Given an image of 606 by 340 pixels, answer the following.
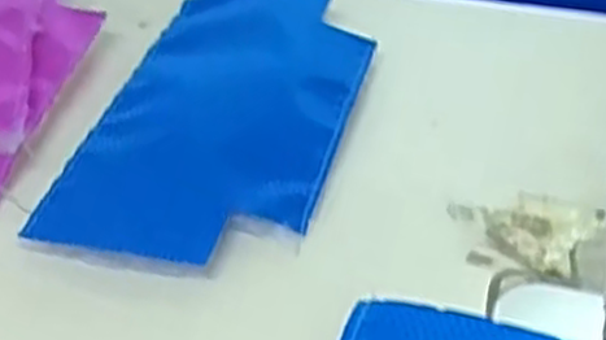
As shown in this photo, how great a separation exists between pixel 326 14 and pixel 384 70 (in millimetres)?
53

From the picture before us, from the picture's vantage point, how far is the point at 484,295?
39.4cm

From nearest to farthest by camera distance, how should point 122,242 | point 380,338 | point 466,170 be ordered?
1. point 380,338
2. point 122,242
3. point 466,170

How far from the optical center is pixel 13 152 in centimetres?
44.4

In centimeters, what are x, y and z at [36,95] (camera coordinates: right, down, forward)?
(-13.6, -3.8, 47.3)

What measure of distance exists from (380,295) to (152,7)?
27.4cm

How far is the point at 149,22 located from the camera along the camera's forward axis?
569mm

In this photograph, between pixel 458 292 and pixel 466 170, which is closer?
pixel 458 292

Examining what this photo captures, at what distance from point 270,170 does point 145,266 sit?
0.078 metres

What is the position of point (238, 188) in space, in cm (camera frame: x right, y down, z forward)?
(-3.0, 0.9, 42.9)

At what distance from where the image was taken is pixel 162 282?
0.391 meters

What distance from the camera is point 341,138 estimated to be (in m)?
0.462

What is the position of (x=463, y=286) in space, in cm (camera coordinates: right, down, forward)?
(6.8, 4.9, 39.8)

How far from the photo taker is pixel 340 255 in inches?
16.11

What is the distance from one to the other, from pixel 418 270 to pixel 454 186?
2.27 inches

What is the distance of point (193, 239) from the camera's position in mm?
408

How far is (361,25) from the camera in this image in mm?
539

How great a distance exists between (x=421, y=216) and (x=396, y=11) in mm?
162

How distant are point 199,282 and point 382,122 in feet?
0.463

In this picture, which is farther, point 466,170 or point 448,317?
point 466,170

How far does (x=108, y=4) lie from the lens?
562 mm

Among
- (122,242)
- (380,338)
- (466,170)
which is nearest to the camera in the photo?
(380,338)
